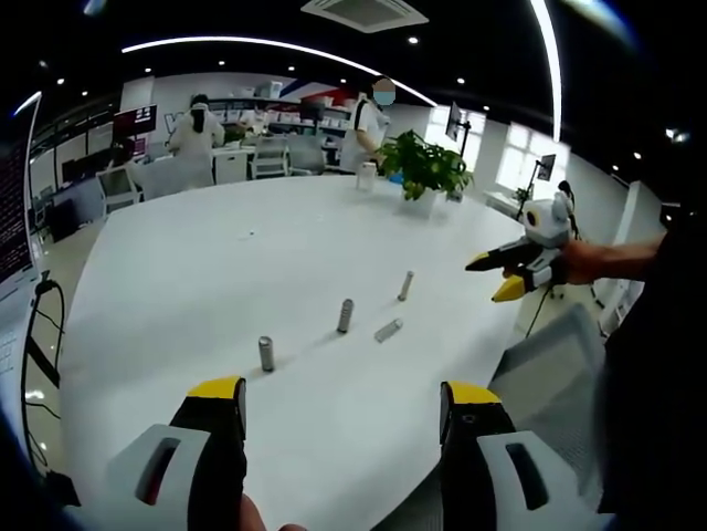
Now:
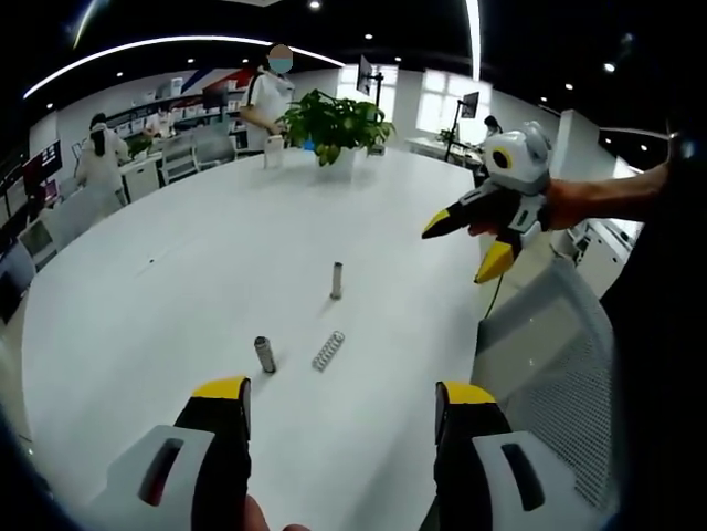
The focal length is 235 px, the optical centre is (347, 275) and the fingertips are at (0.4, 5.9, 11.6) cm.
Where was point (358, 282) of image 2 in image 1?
[422, 294]
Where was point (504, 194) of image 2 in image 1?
[532, 246]
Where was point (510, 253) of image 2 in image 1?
[522, 285]
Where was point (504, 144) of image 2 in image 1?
[534, 206]
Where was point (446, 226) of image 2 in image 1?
[485, 264]
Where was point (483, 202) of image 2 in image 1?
[516, 251]
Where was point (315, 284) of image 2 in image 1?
[385, 286]
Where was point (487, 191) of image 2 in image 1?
[521, 243]
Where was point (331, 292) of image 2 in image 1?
[399, 294]
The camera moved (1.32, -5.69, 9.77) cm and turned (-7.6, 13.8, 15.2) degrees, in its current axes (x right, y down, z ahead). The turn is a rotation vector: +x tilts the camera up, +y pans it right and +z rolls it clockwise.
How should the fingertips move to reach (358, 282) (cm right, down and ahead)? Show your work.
Same point in image 1: (422, 294)
Lens distortion: small
Without the rotation = (422, 294) rotated by (7.6, -13.8, -15.2) degrees = (362, 251)
Parallax in y = 251 − 282 = -31 px
Pixels from centre = 251 − 275 = -24 px
Depth = (focal length × move down − pixels from centre × move ahead) / parallax = (235 × (-5.69) − (-24) × 9.77) / (-31) = (-1337.15 − (-234.48)) / (-31) = -1102.67 / (-31) = 35.6 cm
Right of the camera = (x − centre x) × depth / focal length = (358 − 347) × 35.6 / 235 = 1.7 cm
Down from the camera = (y − centre y) × depth / focal length = (282 − 275) × 35.6 / 235 = 1.1 cm
From the fingertips = (right, down, depth) − fingertips = (1.7, 1.1, 35.6) − (0.4, 5.9, 11.6) = (1.3, -4.8, 24.0) cm
Between the fingers? no
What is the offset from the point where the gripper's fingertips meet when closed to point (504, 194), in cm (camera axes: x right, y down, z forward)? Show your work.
Same point in image 1: (532, 246)
Lens distortion: too large to triangulate
Depth by eye ≈ 22.6 cm
Right of the camera ≈ 19.0 cm
Down from the camera ≈ -9.9 cm
From the fingertips = (right, down, depth) − fingertips = (19.0, -9.9, 22.6) − (0.4, 5.9, 11.6) = (18.6, -15.8, 11.0) cm
Between the fingers? no
